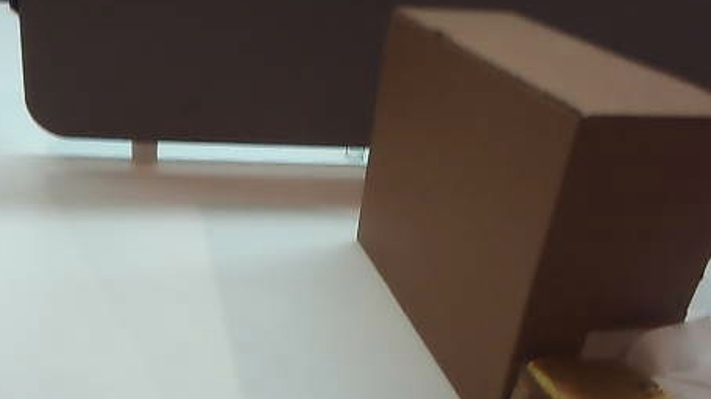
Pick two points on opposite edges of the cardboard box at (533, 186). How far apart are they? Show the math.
True size ~ 20.7 cm
Edges: (454, 385), (590, 45)
Size in pixels = sqrt((590 - 454)**2 + (385 - 45)**2) = 366 px
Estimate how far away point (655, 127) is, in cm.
29.5
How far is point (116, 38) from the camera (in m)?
0.592
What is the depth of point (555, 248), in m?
0.316
